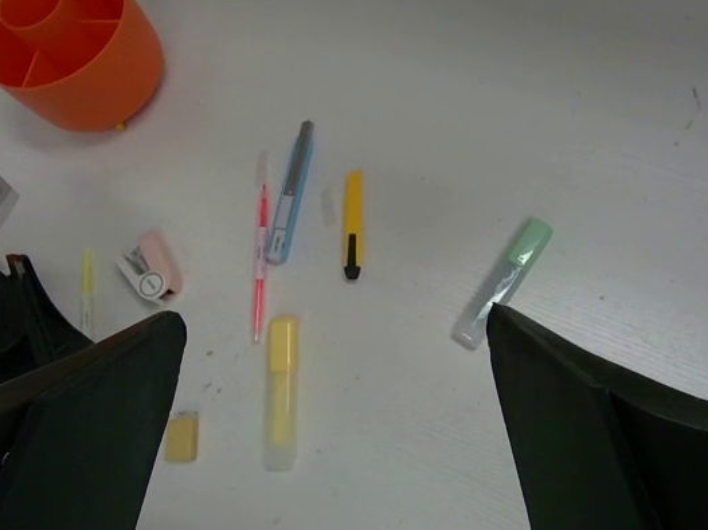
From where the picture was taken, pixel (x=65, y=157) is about 21 inches away.
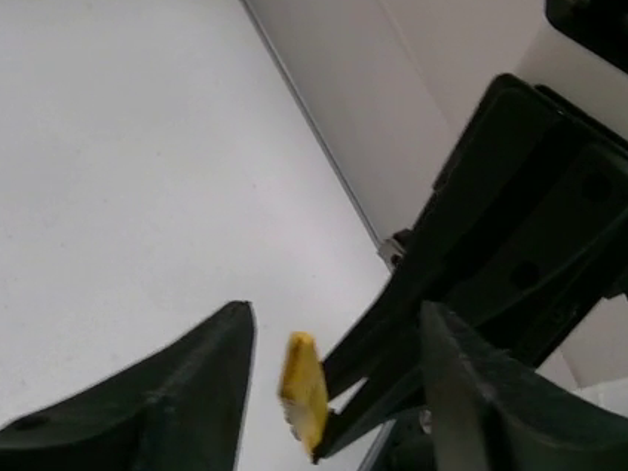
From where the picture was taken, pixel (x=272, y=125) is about 29 inches away.
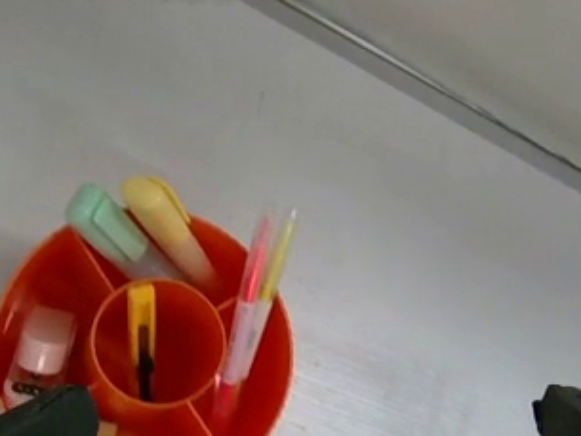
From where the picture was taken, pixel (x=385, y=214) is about 22 inches away.
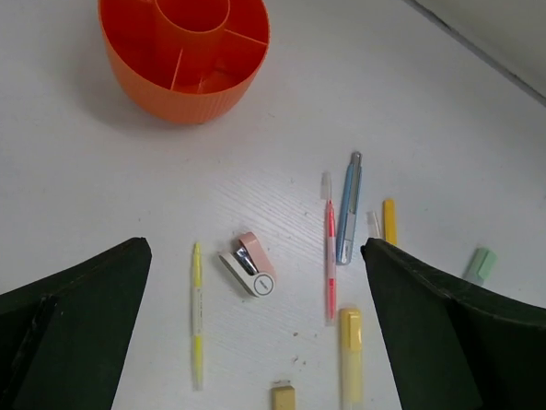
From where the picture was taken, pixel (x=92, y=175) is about 14 inches away.
